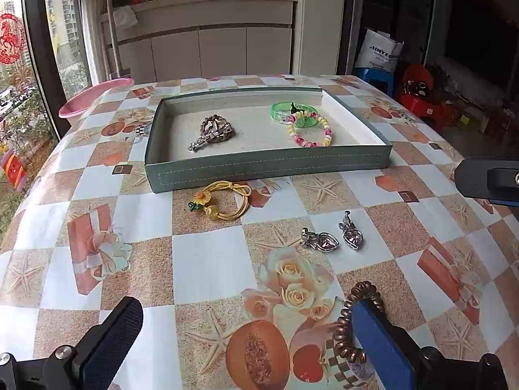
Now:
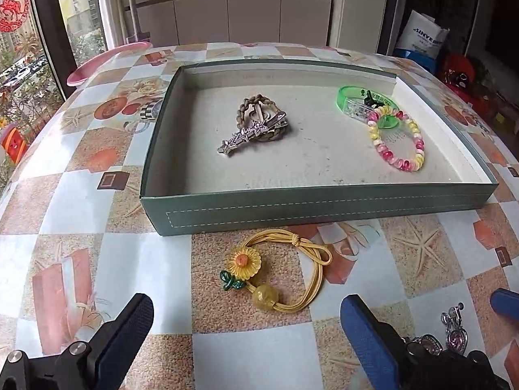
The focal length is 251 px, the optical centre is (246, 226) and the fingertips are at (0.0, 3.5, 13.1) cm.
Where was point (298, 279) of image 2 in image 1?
[233, 206]
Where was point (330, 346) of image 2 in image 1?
[254, 236]
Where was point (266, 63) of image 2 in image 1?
[224, 92]
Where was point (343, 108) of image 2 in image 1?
[274, 117]
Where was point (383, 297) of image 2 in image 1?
[290, 214]
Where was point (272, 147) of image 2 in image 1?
[222, 145]
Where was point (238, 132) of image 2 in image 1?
[200, 137]
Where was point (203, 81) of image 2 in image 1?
[177, 109]
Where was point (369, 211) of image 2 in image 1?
[279, 169]
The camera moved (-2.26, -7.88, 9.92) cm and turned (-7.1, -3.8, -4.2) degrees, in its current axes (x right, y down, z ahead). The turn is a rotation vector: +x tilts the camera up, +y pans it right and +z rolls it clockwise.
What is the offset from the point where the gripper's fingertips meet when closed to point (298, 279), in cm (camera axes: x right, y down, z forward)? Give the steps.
Same point in image 1: (233, 206)
Lens distortion: small
With the camera's turn undone = (233, 206) rotated by (7.1, 3.8, 4.2) degrees = (252, 174)
Disparity in y = 174 - 279 = -105 px
Pixels from centre = 174 - 226 = -52 px
Depth = (focal length · move down - pixels from centre · move ahead) / disparity = (251 · (-7.88) - (-52) · 9.92) / (-105) = (-1977.88 - (-515.84)) / (-105) = -1462.04 / (-105) = 13.9 cm
Right of the camera = (x - centre x) · depth / focal length = (298 - 246) · 13.9 / 251 = 2.9 cm
Down from the camera = (y - centre y) · depth / focal length = (279 - 226) · 13.9 / 251 = 2.9 cm
From the fingertips = (right, down, depth) - fingertips = (2.9, 2.9, 13.9) - (0.0, 3.5, 13.1) = (2.9, -0.6, 0.8) cm
Between the fingers? maybe
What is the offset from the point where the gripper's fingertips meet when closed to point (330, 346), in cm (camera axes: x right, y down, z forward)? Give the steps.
Same point in image 1: (254, 236)
Lens distortion: too large to triangulate
Depth ≈ 11.5 cm
Right of the camera ≈ 4.4 cm
Down from the camera ≈ 6.2 cm
From the fingertips = (right, down, depth) - fingertips = (4.4, 6.2, 11.5) - (0.0, 3.5, 13.1) = (4.4, 2.7, -1.6) cm
Between the fingers? no
